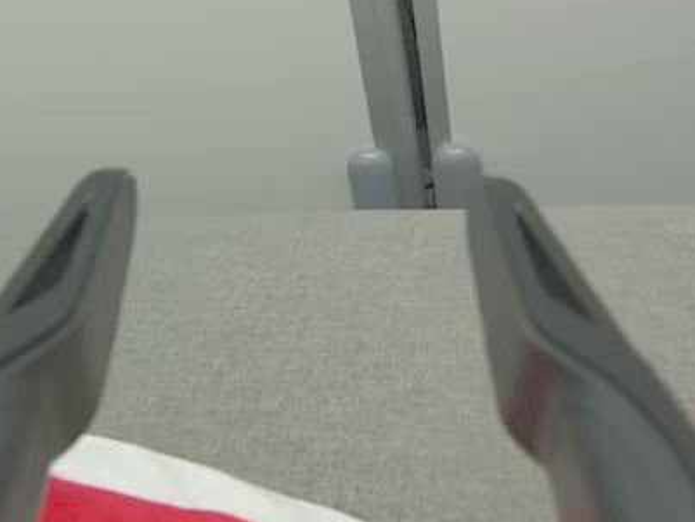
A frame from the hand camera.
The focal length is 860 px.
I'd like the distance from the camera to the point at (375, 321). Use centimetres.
The camera sees the point at (375, 321) at a depth of 34.3 centimetres.
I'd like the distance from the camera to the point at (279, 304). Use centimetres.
The camera sees the point at (279, 304) at a depth of 36.3 centimetres.
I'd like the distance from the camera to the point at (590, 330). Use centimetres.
The camera sees the point at (590, 330) at a depth of 8.3 centimetres.
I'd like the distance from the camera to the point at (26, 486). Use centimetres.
The camera sees the point at (26, 486) at a depth of 7.5 centimetres.
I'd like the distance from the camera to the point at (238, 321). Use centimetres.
The camera sees the point at (238, 321) at a depth of 35.6 centimetres.
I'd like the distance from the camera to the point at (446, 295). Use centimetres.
The camera sees the point at (446, 295) at a depth of 35.3 centimetres.
